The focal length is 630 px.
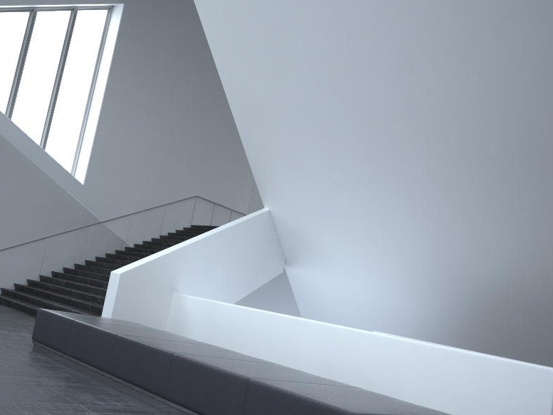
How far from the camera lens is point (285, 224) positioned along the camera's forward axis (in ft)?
54.9

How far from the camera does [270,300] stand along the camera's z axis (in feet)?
78.2

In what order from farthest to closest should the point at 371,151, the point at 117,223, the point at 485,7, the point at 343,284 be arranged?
the point at 117,223 → the point at 343,284 → the point at 371,151 → the point at 485,7

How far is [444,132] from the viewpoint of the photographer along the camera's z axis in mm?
9813

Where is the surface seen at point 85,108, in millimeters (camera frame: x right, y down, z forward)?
(-5909, -3063, 19472)

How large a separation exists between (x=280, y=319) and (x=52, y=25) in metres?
12.5

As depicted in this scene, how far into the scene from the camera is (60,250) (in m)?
18.3

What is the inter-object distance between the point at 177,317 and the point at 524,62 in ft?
26.5

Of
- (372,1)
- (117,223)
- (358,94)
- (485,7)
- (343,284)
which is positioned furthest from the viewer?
(117,223)

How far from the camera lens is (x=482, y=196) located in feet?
33.0

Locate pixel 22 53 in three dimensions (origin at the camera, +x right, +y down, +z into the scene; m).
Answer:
(-7.07, -4.28, 17.49)

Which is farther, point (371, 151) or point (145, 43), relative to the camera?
point (145, 43)

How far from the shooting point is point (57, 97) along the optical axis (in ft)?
60.9

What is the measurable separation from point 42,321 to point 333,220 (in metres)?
7.64

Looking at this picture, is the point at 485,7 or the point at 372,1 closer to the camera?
the point at 485,7

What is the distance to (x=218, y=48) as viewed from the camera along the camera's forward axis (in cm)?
1356

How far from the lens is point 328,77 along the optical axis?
1123 centimetres

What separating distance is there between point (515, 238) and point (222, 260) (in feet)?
23.0

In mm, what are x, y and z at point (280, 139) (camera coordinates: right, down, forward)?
(92, -1505, 13974)

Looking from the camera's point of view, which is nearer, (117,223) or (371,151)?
(371,151)

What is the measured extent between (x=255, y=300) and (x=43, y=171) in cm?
1002

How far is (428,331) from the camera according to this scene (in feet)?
46.8

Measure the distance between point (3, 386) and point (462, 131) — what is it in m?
7.07
